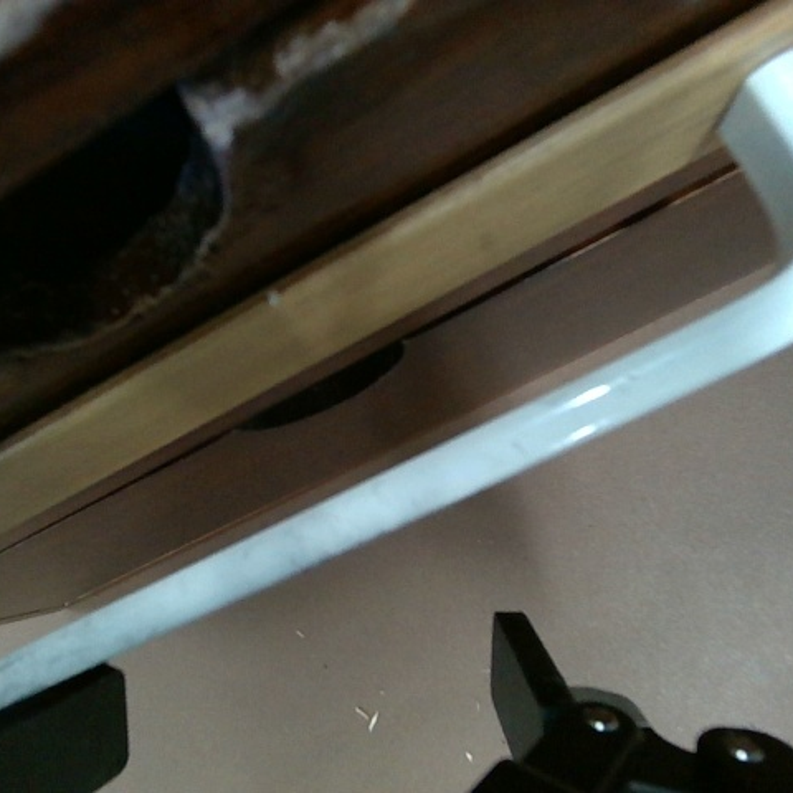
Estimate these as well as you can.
**Question:** Determine the left-right offset of the handle at (792, 131) from the fingertips. Use millimetres.
**Answer:** About 63 millimeters right.

**Question:** Based on the wrist camera, what up or down move of the end effector aligns it with the handle at (792, 131) in millimetres?
**Answer:** Offset is 102 millimeters up.

